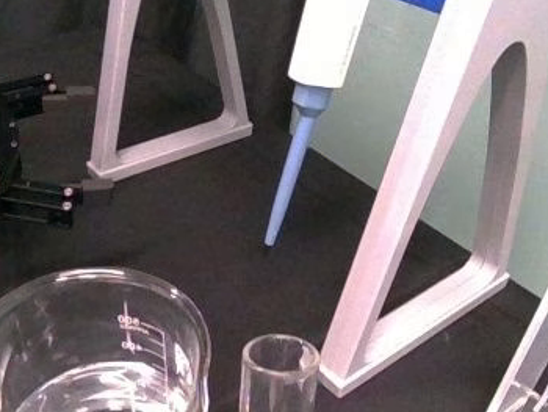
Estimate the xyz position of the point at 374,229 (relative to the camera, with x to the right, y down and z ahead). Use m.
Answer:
(0.052, 0.013, 0.326)

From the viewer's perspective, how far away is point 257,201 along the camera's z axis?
539mm

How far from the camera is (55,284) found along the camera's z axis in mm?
257

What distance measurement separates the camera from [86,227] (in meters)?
0.49

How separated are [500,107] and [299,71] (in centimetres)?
11.6

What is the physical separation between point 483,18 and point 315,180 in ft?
1.02

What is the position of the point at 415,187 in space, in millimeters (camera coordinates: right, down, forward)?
(67, -8, 303)

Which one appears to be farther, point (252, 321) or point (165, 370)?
point (252, 321)

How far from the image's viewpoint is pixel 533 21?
11.69 inches

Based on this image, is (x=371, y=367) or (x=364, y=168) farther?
(x=364, y=168)

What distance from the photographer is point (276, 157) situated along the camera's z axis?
0.60 meters

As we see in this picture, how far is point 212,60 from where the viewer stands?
3.288ft

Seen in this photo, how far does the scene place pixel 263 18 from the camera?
3.236 ft

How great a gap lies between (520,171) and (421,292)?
0.13 metres

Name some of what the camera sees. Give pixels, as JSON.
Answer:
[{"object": "test tube", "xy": [279, 404]}]

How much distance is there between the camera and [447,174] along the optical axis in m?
0.88

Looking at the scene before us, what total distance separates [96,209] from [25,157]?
0.376 ft

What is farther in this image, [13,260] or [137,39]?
[137,39]
